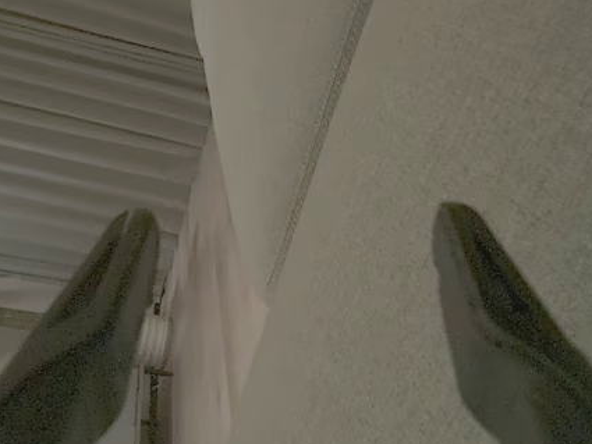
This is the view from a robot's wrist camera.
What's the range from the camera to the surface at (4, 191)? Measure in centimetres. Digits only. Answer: 400.9
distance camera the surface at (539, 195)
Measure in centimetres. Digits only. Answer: 19.9
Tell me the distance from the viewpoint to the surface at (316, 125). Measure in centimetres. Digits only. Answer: 60.9
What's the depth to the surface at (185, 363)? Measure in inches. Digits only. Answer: 120.5
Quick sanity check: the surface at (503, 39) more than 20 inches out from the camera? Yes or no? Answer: No
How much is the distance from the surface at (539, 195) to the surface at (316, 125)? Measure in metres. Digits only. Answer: 0.420
